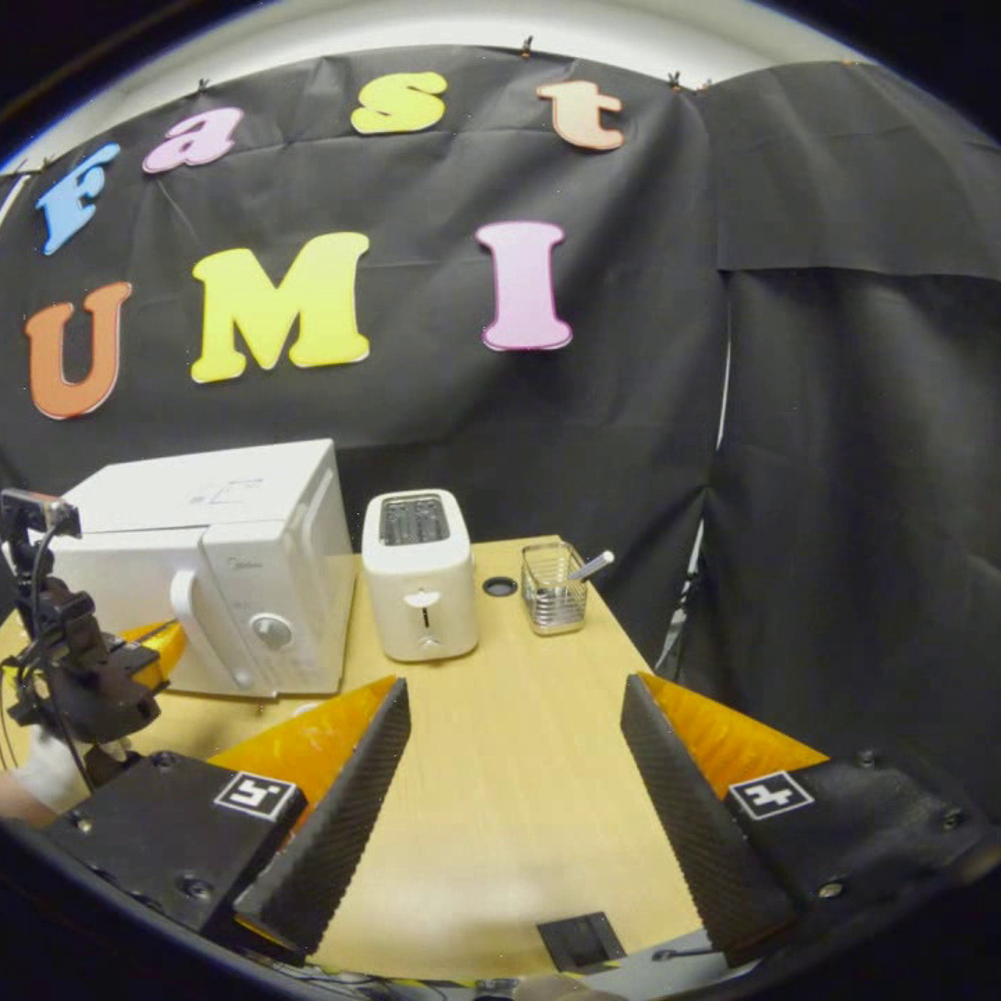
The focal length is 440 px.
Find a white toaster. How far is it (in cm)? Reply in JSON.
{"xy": [413, 530], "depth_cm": 53.7}
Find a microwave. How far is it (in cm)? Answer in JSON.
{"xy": [209, 551], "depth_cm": 33.6}
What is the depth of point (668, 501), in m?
0.969
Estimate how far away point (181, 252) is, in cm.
54.1
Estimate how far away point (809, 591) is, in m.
0.670
